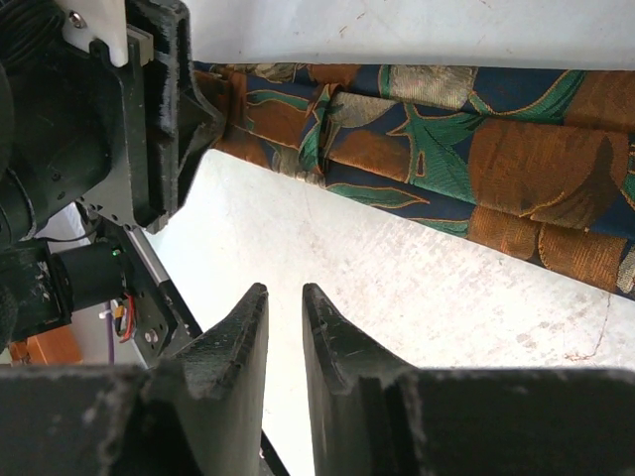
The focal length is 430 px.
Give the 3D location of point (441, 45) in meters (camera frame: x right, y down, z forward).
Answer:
(0.050, -0.079, 0.179)

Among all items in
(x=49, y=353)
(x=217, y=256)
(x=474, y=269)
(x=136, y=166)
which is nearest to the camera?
(x=136, y=166)

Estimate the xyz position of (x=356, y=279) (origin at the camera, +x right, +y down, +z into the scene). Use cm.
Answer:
(2.1, 2.3, 23.7)

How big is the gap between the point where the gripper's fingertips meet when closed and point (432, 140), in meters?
0.086

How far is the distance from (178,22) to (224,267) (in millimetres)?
205

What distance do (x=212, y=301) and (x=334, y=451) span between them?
30.0cm

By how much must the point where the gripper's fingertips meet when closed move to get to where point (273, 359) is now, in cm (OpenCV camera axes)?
(-2.0, 7.0, 15.8)

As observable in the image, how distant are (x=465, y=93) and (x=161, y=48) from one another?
11.5 cm

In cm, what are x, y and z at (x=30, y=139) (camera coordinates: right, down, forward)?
(-9.4, -3.2, 13.2)

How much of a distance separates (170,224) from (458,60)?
0.897 feet

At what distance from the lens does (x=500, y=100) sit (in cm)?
16.2

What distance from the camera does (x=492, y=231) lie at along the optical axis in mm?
169

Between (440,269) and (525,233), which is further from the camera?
(440,269)

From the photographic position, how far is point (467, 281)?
0.637 feet

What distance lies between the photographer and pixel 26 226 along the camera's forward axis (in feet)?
0.468

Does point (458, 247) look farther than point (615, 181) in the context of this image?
Yes

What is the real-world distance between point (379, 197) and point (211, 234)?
16.8 cm

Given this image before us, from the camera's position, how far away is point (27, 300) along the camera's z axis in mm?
344

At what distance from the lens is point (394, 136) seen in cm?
18.6

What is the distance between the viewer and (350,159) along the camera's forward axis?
0.201 metres

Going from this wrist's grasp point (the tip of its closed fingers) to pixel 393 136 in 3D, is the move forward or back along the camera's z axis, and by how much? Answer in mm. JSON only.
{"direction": "forward", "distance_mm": 37}

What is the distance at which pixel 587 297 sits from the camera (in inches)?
6.46

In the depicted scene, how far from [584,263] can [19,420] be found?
16.6 cm

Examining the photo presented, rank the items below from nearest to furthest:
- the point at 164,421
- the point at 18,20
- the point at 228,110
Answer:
the point at 164,421 < the point at 18,20 < the point at 228,110

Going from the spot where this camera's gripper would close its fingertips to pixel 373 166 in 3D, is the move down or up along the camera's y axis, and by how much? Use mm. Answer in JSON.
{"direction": "up", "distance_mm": 50}

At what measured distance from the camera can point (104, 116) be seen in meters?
0.152

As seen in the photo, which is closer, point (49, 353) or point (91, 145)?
point (91, 145)
